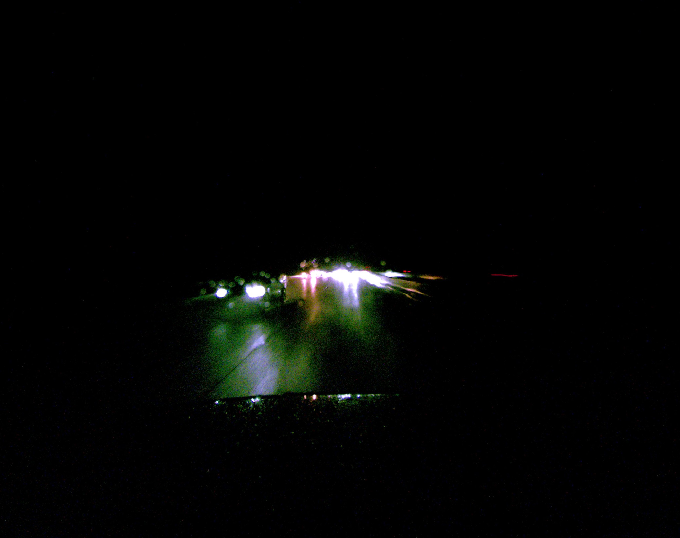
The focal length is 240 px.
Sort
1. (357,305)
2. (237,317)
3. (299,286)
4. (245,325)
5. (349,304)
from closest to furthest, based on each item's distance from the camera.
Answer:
1. (245,325)
2. (237,317)
3. (357,305)
4. (349,304)
5. (299,286)

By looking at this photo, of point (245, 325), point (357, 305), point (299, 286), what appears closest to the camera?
point (245, 325)

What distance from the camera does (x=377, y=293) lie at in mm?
15749

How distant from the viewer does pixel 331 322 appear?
25.3 feet

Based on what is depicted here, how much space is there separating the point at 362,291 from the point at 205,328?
464 inches

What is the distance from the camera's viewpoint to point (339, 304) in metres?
11.1

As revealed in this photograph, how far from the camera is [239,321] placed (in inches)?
331

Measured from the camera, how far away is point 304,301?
13.0 m

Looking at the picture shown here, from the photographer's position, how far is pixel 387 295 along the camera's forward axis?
48.2 feet

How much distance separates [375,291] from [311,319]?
9.63 m

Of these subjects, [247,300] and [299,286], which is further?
[299,286]

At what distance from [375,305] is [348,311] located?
176 cm

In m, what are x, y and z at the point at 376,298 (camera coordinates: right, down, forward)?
(1.96, 1.47, 13.27)

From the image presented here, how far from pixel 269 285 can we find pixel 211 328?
2926 mm

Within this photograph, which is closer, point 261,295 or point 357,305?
point 261,295

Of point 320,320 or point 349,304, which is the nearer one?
point 320,320

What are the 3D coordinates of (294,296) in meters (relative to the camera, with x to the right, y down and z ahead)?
(-3.00, 1.61, 15.26)

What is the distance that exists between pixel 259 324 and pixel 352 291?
413 inches

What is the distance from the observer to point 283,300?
11.5m

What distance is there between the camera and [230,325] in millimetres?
7968

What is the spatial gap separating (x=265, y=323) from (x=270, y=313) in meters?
1.65

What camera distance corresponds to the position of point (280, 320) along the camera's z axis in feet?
26.9

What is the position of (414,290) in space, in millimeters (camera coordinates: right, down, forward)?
(3524, 915, 11514)
